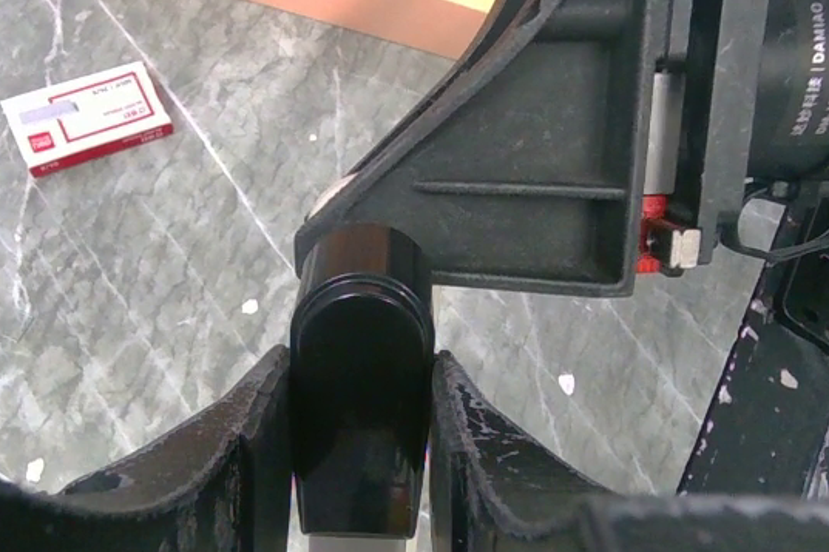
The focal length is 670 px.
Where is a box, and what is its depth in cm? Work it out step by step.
Position in the image: (90, 117)
Edges: (15, 140), (156, 95)
Size in pixels = sqrt((156 - 15)**2 + (140 - 95)**2) = 148 px
Real size ~ 6.7 cm
Depth = focal length * real size / size in pixels = 670 * 6.7 / 148 = 30.3 cm
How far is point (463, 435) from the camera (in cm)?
9.5
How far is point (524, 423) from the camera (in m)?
0.32
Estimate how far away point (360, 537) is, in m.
0.14
